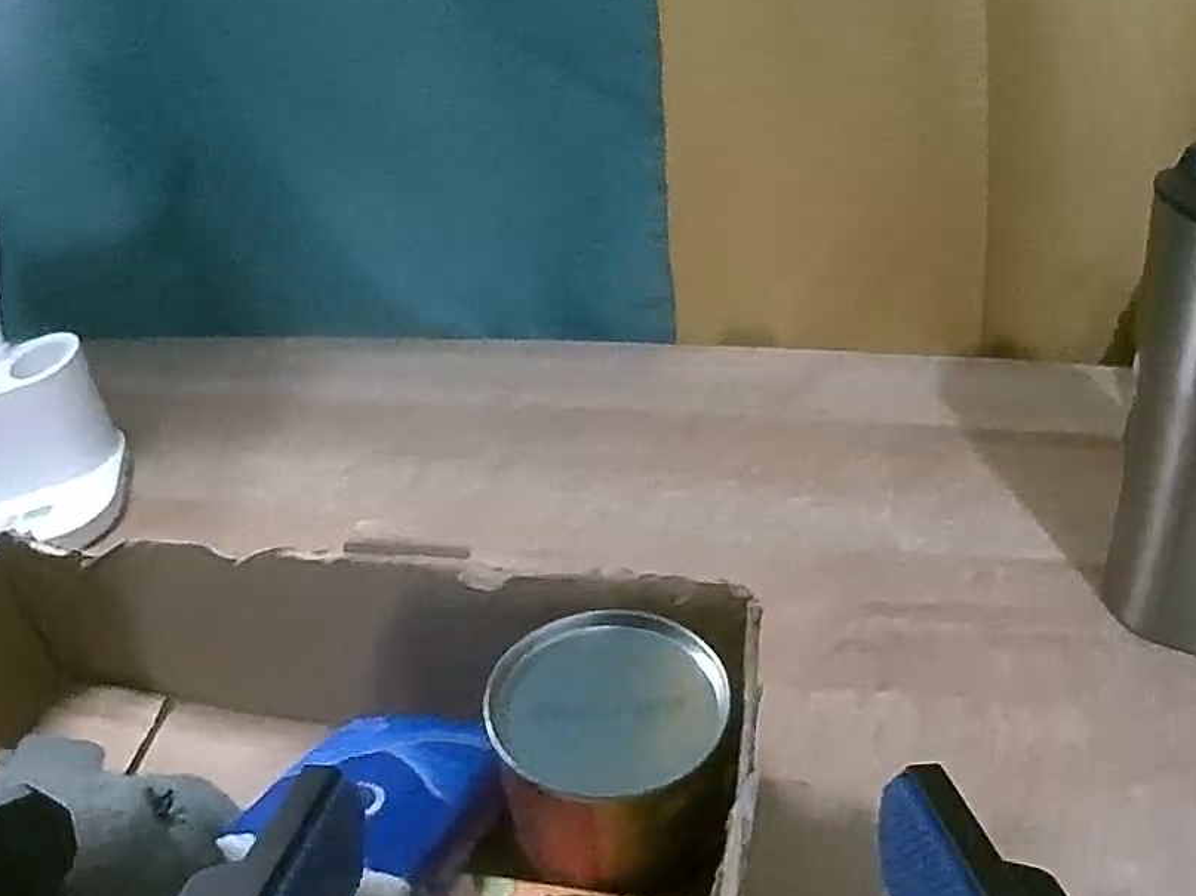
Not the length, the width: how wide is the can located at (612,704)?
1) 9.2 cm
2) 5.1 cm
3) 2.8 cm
2)
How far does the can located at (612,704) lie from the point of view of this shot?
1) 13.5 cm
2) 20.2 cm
2)
